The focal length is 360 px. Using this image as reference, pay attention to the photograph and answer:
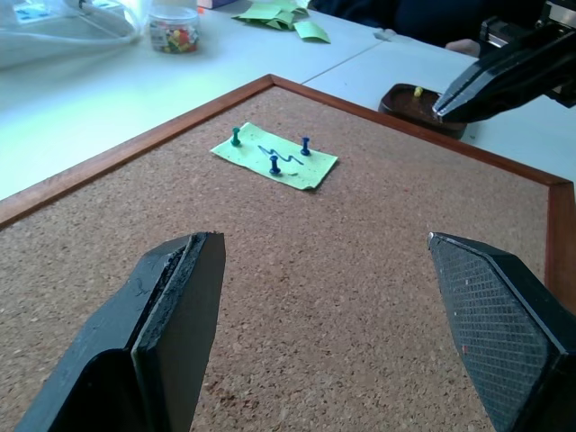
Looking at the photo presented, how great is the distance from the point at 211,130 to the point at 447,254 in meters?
0.234

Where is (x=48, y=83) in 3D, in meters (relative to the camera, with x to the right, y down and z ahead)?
(-0.227, -0.132, 0.333)

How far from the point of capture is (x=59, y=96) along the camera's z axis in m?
0.314

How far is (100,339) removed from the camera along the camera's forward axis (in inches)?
2.31

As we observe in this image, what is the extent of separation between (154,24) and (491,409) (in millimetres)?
468

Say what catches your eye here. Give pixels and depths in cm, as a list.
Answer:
- tray [418,103]: 38.4 cm

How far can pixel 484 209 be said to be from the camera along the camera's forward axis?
0.257m

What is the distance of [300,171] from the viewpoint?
0.845 feet

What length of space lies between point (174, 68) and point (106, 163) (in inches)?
8.01

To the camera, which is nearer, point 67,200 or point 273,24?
point 67,200

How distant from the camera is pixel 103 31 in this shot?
415 millimetres

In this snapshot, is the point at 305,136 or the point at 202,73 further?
the point at 202,73

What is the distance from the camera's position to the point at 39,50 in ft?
1.207

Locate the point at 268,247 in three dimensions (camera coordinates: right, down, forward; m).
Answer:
(-0.010, 0.015, 0.201)

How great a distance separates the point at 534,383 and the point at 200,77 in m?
0.391

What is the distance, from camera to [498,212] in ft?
0.844

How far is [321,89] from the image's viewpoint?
38.5 centimetres
